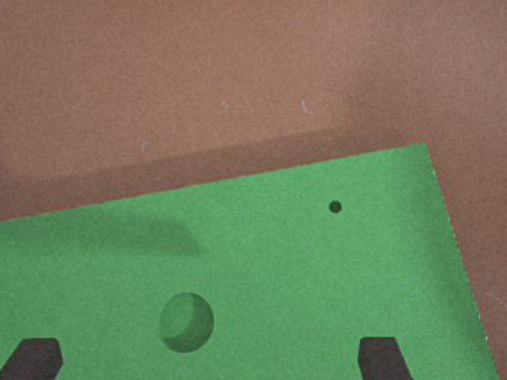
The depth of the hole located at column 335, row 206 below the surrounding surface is 4 millimeters.
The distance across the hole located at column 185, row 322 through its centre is 17 millimeters.
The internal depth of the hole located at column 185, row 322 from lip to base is 4 millimeters.
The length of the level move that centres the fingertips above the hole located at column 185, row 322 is 13 millimeters.
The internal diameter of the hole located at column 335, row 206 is 4 millimeters.
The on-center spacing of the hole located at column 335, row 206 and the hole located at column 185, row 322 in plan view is 58 millimeters.
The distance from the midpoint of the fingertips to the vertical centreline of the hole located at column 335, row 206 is 52 millimeters.
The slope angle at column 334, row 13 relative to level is 0 deg.
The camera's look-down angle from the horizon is 76 deg.
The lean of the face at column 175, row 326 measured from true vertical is 90 deg.
